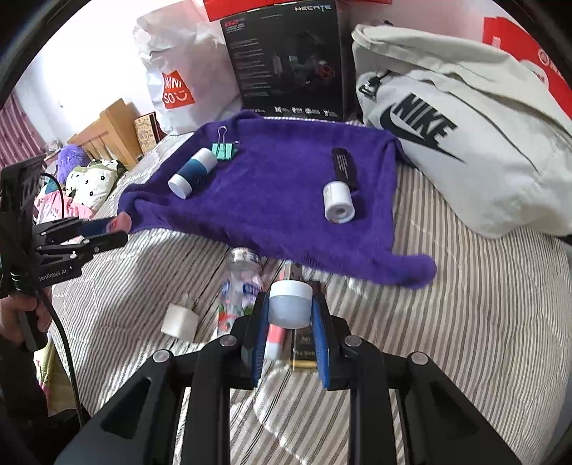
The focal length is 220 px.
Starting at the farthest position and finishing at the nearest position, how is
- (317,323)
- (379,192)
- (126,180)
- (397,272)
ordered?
1. (126,180)
2. (379,192)
3. (397,272)
4. (317,323)

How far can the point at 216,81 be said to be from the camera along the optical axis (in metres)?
0.325

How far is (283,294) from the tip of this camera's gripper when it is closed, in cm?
2.4

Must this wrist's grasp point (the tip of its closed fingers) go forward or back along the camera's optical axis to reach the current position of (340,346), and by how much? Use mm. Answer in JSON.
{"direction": "back", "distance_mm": 56}

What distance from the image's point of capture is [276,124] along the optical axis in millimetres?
308

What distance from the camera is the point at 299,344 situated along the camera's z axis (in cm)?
15.9

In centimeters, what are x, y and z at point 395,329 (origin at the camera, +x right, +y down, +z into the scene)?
(8.9, 7.3, 16.1)

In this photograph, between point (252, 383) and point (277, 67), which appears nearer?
point (252, 383)

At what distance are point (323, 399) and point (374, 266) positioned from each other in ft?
0.370

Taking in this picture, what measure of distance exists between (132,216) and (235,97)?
1.034 feet

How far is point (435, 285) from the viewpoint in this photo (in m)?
0.173

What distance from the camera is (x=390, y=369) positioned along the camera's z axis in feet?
0.207

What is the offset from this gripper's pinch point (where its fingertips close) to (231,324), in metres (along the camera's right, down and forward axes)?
(-0.044, 0.022, 0.018)

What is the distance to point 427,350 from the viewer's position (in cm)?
14.4

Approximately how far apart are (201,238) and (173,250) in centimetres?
4.2

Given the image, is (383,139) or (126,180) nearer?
(383,139)

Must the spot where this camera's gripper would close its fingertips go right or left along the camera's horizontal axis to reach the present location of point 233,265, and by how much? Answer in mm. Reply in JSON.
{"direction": "left", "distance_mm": 50}

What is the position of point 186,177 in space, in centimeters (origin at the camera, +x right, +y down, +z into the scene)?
(-14.3, -9.0, 26.7)

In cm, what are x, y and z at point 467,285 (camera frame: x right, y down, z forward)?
(17.8, 4.3, 16.6)

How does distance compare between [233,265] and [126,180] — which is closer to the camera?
[233,265]

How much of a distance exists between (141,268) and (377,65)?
435mm

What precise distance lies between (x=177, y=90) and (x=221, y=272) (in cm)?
35.8

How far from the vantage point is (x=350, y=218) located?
8.50 inches

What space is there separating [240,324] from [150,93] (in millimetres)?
554

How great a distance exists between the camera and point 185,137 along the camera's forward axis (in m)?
0.420

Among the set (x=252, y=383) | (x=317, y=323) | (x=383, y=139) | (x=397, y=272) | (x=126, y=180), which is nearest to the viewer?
(x=252, y=383)

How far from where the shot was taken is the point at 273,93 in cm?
34.5
